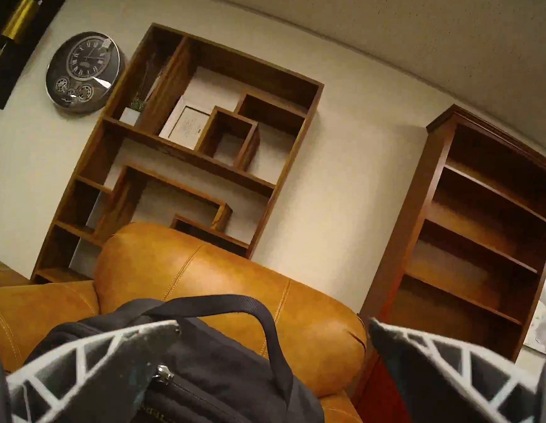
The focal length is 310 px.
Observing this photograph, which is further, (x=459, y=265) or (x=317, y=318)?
(x=459, y=265)

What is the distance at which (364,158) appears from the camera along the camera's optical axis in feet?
6.43

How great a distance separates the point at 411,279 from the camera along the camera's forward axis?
183.9cm

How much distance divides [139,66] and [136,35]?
45.4cm

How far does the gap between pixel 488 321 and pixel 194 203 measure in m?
2.08

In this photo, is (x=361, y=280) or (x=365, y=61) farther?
(x=365, y=61)

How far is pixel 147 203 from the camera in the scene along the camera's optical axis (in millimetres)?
1935

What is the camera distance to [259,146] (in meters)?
1.99

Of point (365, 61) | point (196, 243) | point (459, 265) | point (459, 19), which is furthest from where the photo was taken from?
point (365, 61)

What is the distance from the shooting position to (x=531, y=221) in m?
1.72

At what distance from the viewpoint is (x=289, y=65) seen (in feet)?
6.71

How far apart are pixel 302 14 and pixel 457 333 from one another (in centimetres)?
230.0

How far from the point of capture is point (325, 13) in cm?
187.7

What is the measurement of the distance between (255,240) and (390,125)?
118.2cm

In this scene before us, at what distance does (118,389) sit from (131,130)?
185.0 centimetres

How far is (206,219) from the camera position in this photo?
75.41 inches

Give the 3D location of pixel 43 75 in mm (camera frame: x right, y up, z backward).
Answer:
(-1688, 1034, -2038)

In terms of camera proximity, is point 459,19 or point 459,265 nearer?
point 459,19

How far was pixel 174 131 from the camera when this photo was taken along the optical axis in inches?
77.12

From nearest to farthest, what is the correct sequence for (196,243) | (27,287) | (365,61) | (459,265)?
(27,287) → (196,243) → (459,265) → (365,61)

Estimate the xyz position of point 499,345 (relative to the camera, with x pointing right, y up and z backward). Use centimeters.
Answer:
(140.0, -80.0, -163.4)

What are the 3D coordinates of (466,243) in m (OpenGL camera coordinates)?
(1.135, -0.173, -1.688)

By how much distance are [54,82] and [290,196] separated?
182.2cm
